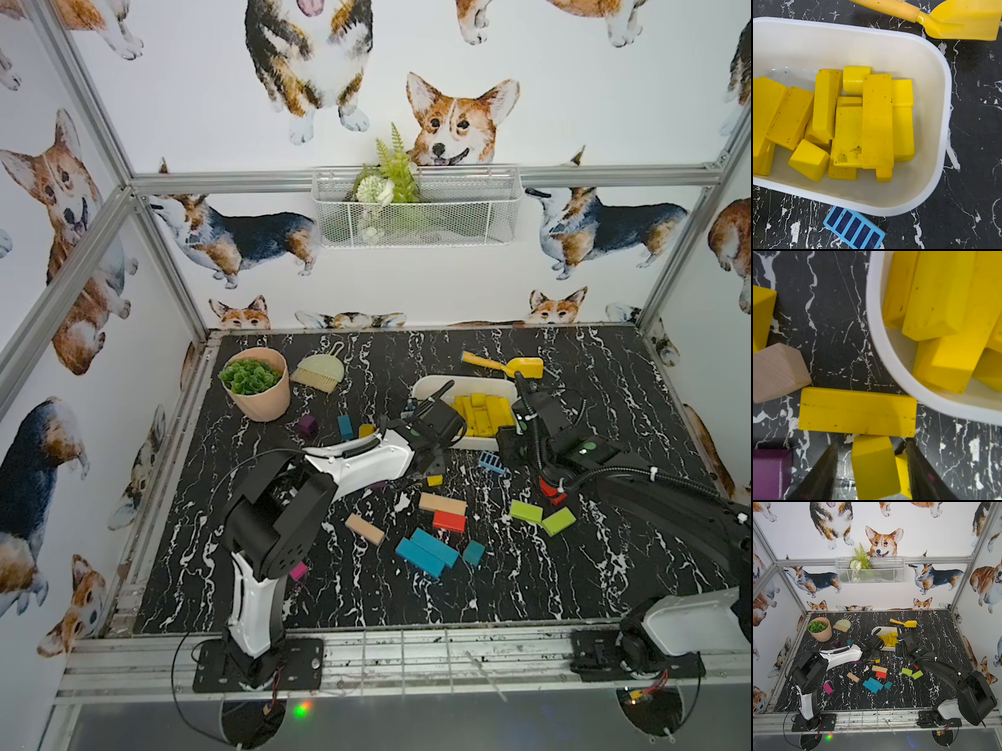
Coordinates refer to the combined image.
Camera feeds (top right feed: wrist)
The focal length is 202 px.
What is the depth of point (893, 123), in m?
0.211
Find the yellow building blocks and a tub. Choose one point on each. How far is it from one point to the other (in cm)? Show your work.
Yellow building blocks: at (877, 118), depth ≈ 19.6 cm
Tub: at (818, 25), depth ≈ 21.1 cm
Difference across the image ≈ 11.1 cm
Depth difference = 21.1 - 19.6 = 1.5 cm
Straight-line distance = sqrt(difference across the image^2 + depth difference^2) = sqrt(11.1^2 + 1.5^2) = 11.2 cm
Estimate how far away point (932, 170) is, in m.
0.162
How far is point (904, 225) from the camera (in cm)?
20.9
